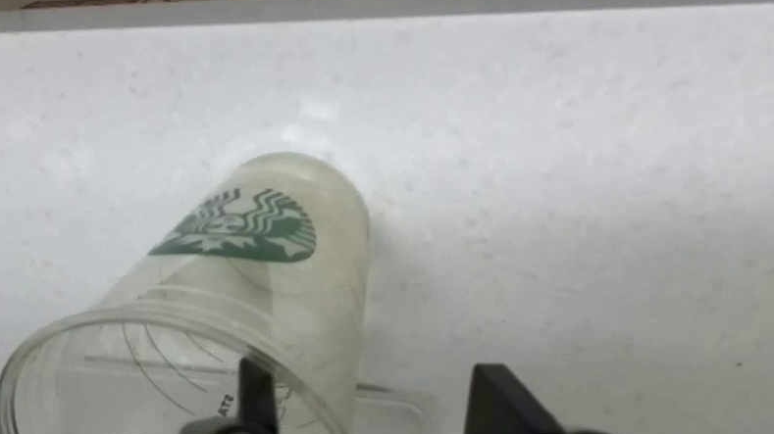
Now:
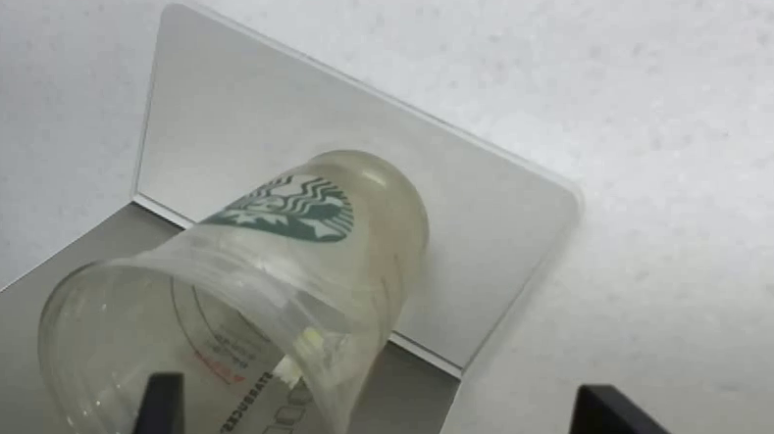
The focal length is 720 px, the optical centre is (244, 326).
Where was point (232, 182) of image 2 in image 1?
out of view
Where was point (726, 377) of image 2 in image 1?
out of view
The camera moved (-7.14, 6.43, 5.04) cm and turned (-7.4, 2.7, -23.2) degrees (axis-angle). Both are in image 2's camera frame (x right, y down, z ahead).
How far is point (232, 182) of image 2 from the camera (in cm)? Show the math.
Same point in image 1: out of view, so can't triangulate
Depth: about 32.9 cm
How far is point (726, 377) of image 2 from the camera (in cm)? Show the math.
Same point in image 1: out of view, so can't triangulate
Depth: about 28.3 cm
